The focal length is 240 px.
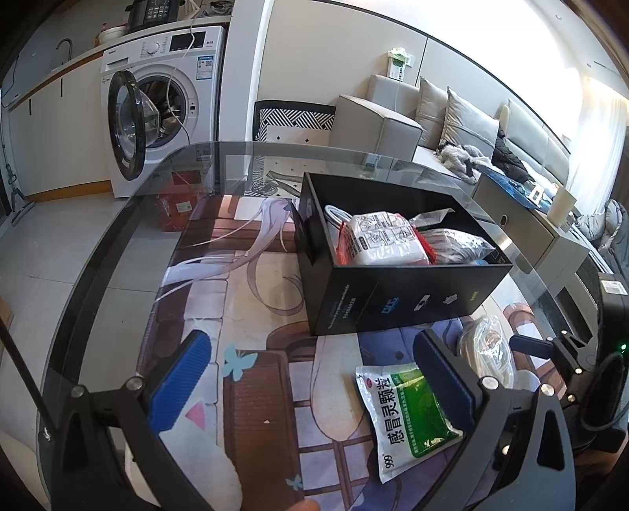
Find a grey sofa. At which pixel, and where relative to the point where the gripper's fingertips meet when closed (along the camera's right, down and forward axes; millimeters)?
(452, 118), offset (819, -872, 927)

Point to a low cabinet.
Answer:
(523,224)

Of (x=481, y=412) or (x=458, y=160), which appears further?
(x=458, y=160)

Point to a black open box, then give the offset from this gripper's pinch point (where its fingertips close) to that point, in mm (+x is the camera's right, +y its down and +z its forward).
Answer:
(405, 299), offset (64, -8, 27)

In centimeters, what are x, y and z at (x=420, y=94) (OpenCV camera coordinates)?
(67.4, -105.2, 114.0)

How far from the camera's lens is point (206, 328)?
6.36 inches

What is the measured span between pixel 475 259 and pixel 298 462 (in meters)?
0.205

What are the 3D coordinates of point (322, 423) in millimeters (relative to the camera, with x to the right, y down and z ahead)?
(6, 101, 126)

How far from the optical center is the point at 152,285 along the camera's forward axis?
17.7cm

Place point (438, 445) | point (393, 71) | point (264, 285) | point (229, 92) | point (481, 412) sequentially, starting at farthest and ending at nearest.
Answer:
point (393, 71) > point (229, 92) > point (264, 285) > point (438, 445) > point (481, 412)

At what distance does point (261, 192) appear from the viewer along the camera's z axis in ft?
1.046

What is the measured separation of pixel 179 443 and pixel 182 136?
3.612ft

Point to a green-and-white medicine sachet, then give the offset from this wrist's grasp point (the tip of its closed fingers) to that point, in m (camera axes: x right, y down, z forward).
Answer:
[409, 417], offset (0.063, 0.067, -0.006)

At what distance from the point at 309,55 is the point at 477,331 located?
5.297 ft

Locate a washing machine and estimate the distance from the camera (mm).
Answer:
[165, 106], 739 mm

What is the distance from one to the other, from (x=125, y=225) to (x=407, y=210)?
0.332 metres

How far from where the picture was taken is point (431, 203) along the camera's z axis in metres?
0.241

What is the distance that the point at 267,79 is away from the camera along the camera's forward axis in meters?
1.173

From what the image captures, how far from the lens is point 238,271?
20.6cm

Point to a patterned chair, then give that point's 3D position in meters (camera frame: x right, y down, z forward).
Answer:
(295, 118), at (-0.114, -0.924, 1.367)

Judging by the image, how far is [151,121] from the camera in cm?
64.1

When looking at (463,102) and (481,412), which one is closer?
(481,412)

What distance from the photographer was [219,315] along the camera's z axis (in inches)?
6.75
